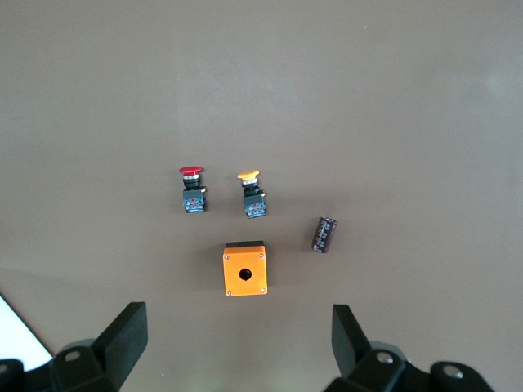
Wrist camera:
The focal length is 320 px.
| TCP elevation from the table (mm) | 418 |
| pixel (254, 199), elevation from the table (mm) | 26 |
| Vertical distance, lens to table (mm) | 567 |
